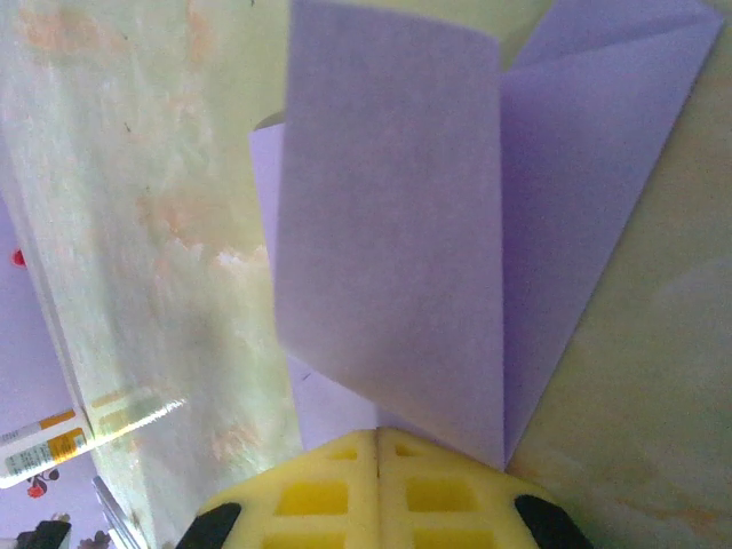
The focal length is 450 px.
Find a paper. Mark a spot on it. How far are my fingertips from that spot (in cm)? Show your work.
Where the fingertips would meet: at (377, 449), depth: about 9.3 cm
Paper: at (378, 222), depth: about 6.6 cm
Ahead = object depth - fingertip depth = 6.6 - 9.3 = -2.7 cm
Right of the fingertips: about 0.0 cm
Down from the fingertips: about -4.4 cm
Straight-line distance = sqrt(ahead^2 + right^2 + down^2) = sqrt((-2.7)^2 + 0.0^2 + (-4.4)^2) = 5.2 cm
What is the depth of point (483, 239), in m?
0.060
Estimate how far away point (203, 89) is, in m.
0.111
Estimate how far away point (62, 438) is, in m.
0.457
